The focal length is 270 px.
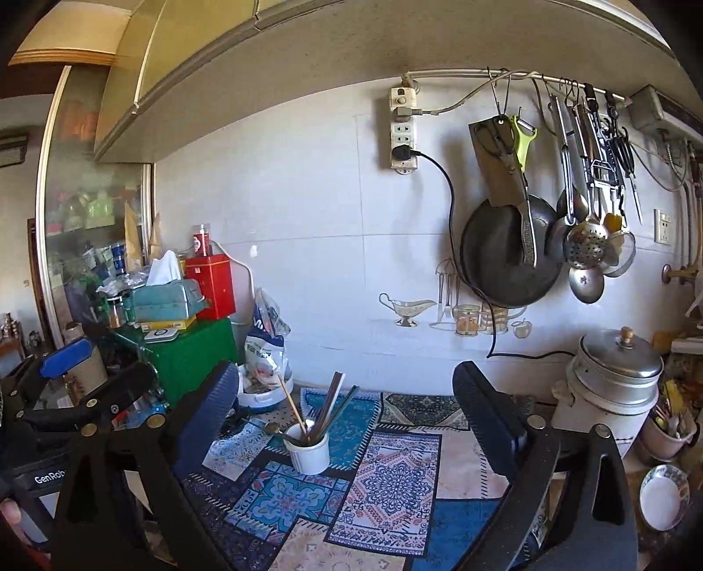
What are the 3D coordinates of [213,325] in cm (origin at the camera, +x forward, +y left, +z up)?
(70.2, 36.9, -10.0)

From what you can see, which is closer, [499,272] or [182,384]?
[499,272]

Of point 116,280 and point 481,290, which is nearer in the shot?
point 481,290

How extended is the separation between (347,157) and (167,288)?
575 millimetres

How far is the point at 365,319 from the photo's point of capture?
661 mm

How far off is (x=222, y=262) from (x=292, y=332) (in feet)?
0.96

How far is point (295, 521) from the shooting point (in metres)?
0.36

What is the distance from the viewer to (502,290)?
1.522ft

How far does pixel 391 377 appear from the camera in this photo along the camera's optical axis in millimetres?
672

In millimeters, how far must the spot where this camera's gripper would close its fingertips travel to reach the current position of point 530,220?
438

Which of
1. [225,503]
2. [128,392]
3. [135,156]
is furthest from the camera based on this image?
[135,156]

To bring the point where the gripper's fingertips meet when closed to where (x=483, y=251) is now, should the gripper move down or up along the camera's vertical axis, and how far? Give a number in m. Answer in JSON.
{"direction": "up", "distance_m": 0.109}

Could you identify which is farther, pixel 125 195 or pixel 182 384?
pixel 125 195

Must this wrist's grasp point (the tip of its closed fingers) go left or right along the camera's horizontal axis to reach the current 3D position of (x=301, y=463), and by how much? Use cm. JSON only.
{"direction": "left", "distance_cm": 8.7}

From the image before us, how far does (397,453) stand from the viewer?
0.52 metres

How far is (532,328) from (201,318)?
903 millimetres

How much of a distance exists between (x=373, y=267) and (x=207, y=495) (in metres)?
0.64

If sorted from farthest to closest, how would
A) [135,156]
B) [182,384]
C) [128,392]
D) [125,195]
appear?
[125,195] → [135,156] → [182,384] → [128,392]

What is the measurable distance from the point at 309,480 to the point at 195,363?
419 millimetres

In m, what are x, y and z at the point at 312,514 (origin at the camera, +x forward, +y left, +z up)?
(0.374, 0.059, -0.416)

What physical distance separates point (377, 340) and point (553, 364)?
46.5 centimetres

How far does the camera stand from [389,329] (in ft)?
2.11

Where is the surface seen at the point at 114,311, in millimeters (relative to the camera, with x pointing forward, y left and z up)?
(643, 742, -68)

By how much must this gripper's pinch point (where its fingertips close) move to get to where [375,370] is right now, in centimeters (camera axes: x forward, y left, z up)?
(55.4, -8.1, -17.4)

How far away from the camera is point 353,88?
52.4 cm

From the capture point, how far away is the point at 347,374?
0.72 meters

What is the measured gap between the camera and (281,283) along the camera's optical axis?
72.6cm
